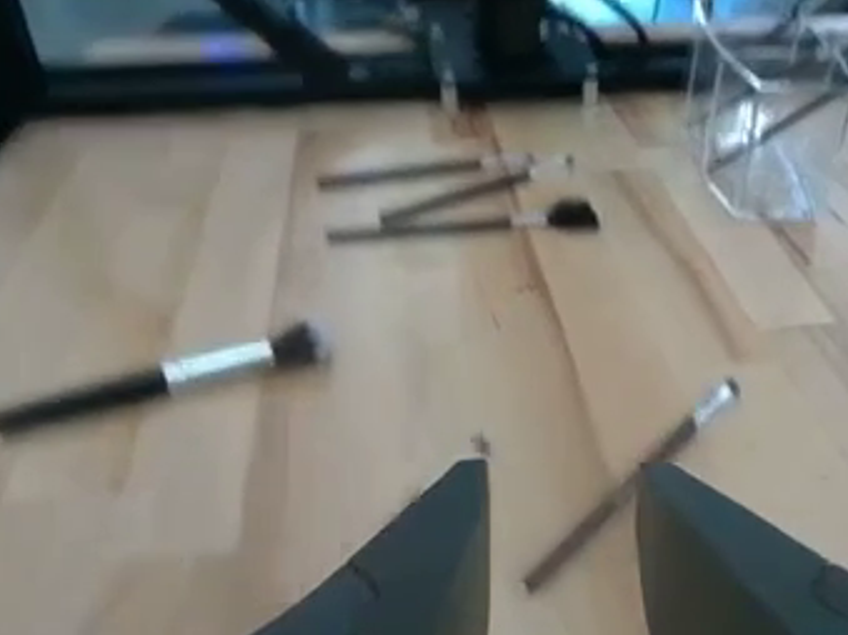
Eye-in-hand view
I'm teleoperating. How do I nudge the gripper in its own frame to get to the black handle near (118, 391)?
Left by 16.7 cm; down by 7.6 cm; forward by 21.6 cm.
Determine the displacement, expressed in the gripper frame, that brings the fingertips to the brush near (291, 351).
Left by 10.0 cm; down by 6.8 cm; forward by 24.3 cm.
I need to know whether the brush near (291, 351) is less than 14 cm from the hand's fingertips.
Nope.
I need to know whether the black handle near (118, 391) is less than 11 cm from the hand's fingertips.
Nope.
